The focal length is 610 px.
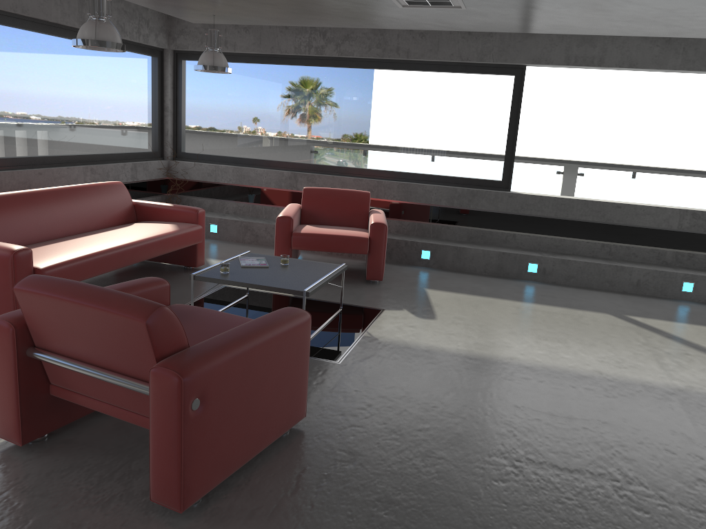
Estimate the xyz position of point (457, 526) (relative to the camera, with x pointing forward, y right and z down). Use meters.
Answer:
(2.63, 0.45, 1.13)

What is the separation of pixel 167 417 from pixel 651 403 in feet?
10.3

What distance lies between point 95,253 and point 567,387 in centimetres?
369

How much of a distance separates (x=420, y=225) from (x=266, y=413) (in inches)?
203

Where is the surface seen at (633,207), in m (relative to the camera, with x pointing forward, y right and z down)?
(7.08, 3.25, -0.66)

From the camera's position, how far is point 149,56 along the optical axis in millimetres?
8141

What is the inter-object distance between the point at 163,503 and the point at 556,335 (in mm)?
3724

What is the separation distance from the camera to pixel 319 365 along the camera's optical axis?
4.25 meters

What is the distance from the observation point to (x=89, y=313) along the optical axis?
2.56 meters

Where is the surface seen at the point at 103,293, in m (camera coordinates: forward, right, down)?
(2.58, -1.06, 0.12)

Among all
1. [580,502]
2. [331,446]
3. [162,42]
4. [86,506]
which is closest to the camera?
[86,506]

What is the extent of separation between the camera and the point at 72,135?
6.95m

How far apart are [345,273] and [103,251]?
9.02ft

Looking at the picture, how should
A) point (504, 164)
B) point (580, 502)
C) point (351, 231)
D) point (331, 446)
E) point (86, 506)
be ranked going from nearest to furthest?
point (86, 506) < point (580, 502) < point (331, 446) < point (351, 231) < point (504, 164)

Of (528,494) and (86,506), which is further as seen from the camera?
(528,494)

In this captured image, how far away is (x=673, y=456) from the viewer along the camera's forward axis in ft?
11.0

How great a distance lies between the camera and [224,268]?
485cm

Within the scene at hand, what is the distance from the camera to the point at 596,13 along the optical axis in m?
4.88

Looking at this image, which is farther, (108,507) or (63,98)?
(63,98)

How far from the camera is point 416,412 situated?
365 centimetres

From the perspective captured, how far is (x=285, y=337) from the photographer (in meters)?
3.03

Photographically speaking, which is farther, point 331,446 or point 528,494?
point 331,446

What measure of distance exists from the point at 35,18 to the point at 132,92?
71.4 inches
